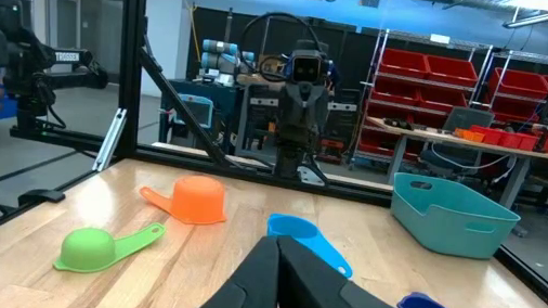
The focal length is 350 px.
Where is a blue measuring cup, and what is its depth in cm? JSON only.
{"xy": [285, 225], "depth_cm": 47.4}
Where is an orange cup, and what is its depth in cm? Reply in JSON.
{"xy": [193, 205], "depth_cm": 51.6}
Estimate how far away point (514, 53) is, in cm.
383.9
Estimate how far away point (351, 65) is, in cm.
411.4
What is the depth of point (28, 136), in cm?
78.7
